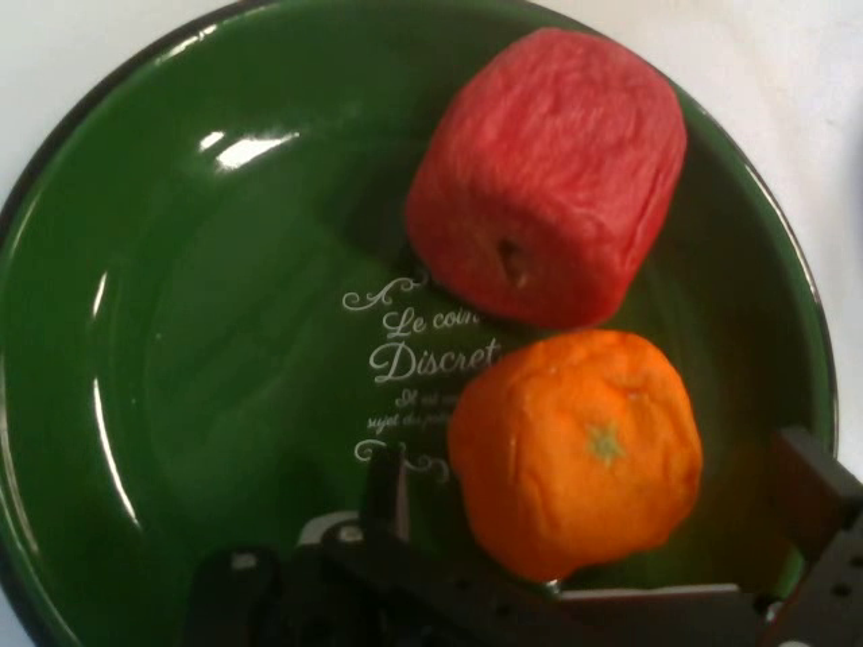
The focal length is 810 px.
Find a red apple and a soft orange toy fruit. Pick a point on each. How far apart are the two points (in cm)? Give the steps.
Red apple: at (549, 171), depth ≈ 19.5 cm
Soft orange toy fruit: at (573, 438), depth ≈ 19.0 cm
Difference in the image plane ≈ 6.3 cm
Depth difference = 19.5 - 19.0 = 0.5 cm
Distance = √(difference in the image plane² + depth difference²) = √(6.3² + 0.5²) = 6.3 cm
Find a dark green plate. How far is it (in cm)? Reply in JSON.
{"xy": [213, 286], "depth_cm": 23.6}
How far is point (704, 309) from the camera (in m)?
0.25
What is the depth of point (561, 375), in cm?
19.5
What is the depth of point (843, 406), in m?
0.26
